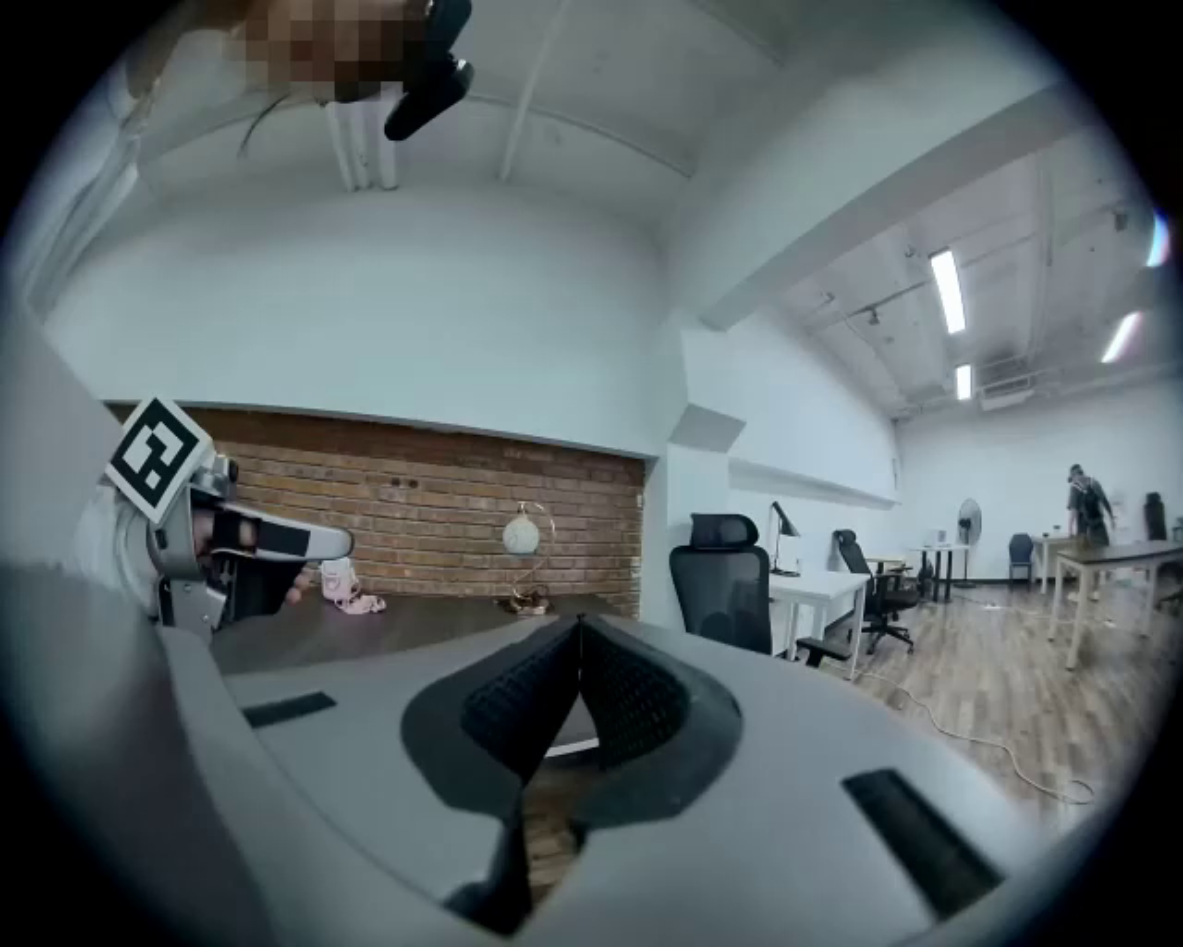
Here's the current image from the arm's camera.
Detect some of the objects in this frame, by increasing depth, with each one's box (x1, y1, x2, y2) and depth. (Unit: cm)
1. black office chair: [669, 514, 848, 668]; 107.7 cm
2. white desk: [769, 572, 871, 679]; 114.4 cm

